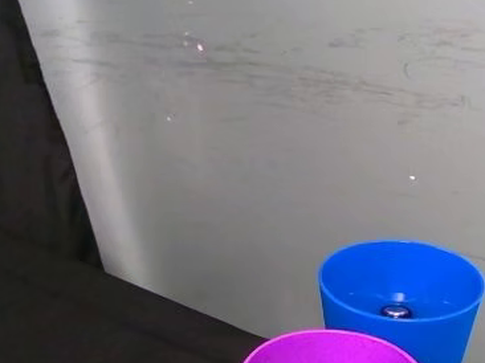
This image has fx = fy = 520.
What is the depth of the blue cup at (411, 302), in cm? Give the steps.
Physical size ≈ 6.3 cm
Edge pixels: (335, 253), (468, 339)
Size in the image = √((468 − 335)² + (339 − 253)²) = 158 px
Distance from the camera = focal length × physical size ÷ size in the image = 520 × 6.3 ÷ 158 = 20.7 cm
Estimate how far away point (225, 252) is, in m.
0.89
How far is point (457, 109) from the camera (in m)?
0.57
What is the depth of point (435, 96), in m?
0.58
